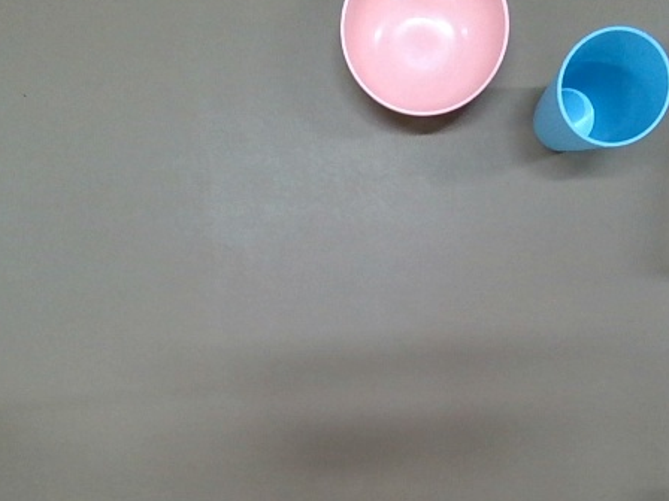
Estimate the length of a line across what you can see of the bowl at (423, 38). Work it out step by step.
Real size ≈ 13.3 cm
Edge pixels: (342, 46), (505, 46)
Size in the image = 505 − 342 = 163 px
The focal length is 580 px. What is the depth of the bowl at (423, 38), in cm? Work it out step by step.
Distance from the camera = focal length × real size ÷ size in the image = 580 × 13.3 ÷ 163 = 47.3 cm
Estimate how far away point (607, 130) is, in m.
0.496
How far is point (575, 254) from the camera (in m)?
0.536
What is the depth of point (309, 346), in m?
0.553
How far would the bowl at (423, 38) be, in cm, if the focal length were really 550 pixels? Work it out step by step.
Distance from the camera = focal length × real size ÷ size in the image = 550 × 13.3 ÷ 163 = 44.9 cm
